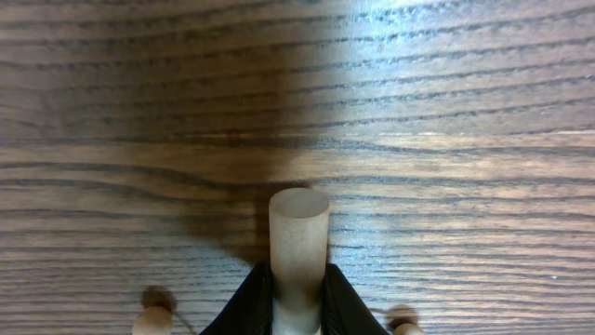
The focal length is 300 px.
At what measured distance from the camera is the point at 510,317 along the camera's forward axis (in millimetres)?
111

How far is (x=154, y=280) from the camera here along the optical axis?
0.326 feet

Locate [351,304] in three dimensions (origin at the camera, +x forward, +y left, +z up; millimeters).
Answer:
(67, -12, -30)

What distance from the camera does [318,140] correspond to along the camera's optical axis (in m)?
0.09

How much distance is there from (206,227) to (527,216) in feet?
0.34

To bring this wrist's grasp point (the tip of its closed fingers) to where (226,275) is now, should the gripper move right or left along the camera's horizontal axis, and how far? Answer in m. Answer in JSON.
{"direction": "left", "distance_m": 0.023}

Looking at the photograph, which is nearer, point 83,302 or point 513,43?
point 513,43

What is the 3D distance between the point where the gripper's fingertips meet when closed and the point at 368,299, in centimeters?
3.0

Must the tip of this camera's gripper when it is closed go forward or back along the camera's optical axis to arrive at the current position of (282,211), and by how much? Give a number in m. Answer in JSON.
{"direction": "back", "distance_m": 0.017}

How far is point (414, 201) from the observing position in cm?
9.3

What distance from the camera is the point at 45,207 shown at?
89 mm

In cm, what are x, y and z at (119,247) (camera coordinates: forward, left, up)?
(9.5, 5.7, -2.5)

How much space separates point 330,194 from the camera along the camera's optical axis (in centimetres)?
9.1

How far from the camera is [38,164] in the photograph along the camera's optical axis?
3.33 inches

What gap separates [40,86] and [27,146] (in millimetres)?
18

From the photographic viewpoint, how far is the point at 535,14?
0.249 ft

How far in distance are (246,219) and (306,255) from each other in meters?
0.02

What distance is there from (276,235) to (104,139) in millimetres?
54

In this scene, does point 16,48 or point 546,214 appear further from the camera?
point 546,214

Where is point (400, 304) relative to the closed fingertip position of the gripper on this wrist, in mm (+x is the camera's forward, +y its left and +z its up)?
(12, -37, -15)

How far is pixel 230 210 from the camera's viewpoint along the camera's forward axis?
9.2cm

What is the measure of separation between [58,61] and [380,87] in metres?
0.08

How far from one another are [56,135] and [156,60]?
0.04 meters

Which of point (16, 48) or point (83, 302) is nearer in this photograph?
point (16, 48)

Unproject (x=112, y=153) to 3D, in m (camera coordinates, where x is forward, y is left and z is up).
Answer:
(0.084, 0.053, 0.004)
